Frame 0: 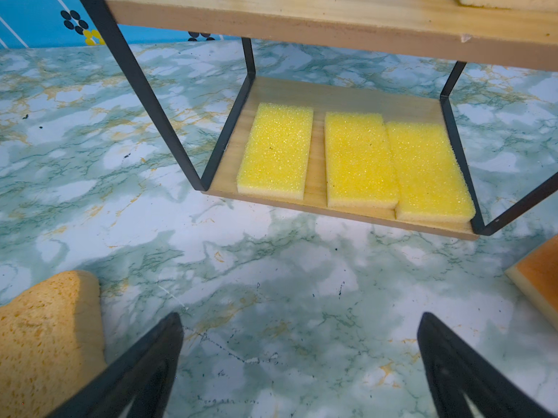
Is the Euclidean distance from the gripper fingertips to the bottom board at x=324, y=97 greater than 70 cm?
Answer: No
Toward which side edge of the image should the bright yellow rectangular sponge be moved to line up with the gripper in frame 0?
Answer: Right
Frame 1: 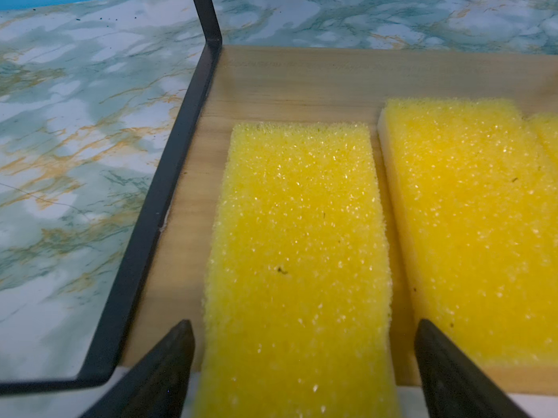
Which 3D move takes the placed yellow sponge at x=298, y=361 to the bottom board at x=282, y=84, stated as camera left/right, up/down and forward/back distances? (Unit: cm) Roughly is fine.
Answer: Left: 1 cm; up: 11 cm; forward: 10 cm
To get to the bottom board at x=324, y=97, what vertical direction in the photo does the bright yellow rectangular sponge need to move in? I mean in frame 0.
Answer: Up
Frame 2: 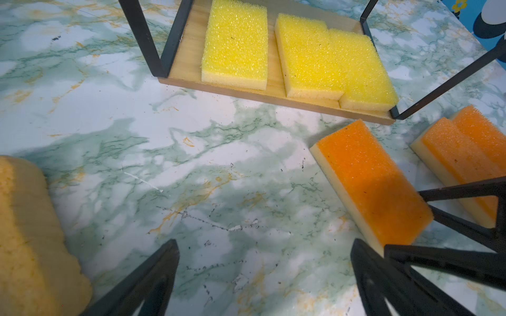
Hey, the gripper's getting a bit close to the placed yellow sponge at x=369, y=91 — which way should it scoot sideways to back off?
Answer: Left
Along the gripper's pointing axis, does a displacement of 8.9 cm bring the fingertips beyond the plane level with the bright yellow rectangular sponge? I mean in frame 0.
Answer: No
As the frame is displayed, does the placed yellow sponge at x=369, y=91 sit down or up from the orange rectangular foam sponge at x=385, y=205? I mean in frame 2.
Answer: Up
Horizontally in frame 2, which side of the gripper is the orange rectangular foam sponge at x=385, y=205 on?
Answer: Right
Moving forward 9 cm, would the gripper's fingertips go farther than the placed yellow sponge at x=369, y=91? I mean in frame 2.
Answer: No
